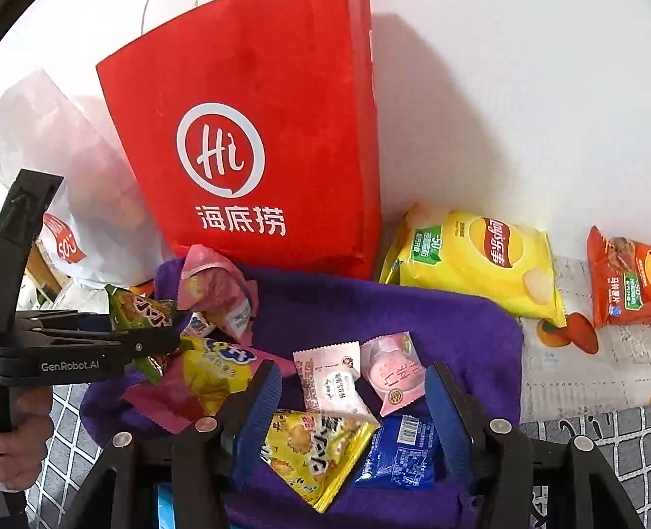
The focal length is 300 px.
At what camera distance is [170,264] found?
0.994ft

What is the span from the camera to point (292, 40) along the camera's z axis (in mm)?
136

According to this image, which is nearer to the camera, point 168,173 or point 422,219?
point 168,173

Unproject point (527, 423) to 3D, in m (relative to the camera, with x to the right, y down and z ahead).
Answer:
(0.151, 0.118, 0.166)

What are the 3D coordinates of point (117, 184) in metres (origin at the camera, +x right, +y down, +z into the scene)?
(-0.242, -0.097, 0.278)

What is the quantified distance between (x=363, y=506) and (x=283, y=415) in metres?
0.083

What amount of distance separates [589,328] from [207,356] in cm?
36.3

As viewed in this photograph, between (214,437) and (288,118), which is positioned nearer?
(214,437)

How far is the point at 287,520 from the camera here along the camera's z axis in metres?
0.140

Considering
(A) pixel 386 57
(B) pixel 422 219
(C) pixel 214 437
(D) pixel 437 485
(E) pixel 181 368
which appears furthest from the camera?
(B) pixel 422 219

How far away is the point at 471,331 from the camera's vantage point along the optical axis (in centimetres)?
21.7

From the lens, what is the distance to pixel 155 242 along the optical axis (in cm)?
32.6

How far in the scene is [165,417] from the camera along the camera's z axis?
7.01 inches

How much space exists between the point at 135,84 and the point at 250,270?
20.6 centimetres

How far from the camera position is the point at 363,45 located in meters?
0.155

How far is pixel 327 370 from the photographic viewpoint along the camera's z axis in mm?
211

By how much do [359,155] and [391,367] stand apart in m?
0.148

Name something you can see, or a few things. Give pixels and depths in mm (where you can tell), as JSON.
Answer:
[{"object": "red paper bag", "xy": [260, 124], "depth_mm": 184}, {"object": "yellow packet", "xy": [318, 451], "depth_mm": 155}, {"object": "white plastic bag", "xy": [80, 173]}, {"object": "blue packet", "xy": [404, 453], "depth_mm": 159}, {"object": "orange-red chip bag", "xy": [635, 285]}, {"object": "yellow chip bag", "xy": [479, 256], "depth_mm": 251}]
